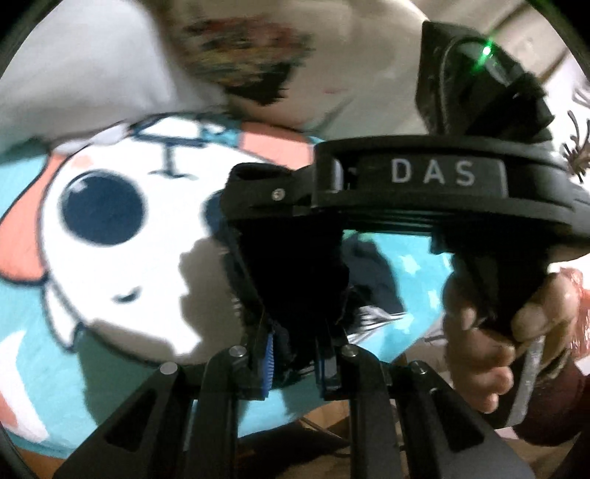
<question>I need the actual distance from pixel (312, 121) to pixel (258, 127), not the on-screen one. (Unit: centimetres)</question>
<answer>9.5 centimetres</answer>
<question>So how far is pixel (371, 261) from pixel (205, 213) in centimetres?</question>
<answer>19.8 centimetres</answer>
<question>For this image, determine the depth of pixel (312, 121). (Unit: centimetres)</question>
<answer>34.5 centimetres</answer>
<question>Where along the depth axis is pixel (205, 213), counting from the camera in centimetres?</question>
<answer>21.5 centimetres</answer>
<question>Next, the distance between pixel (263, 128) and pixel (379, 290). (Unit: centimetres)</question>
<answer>29.0 centimetres</answer>
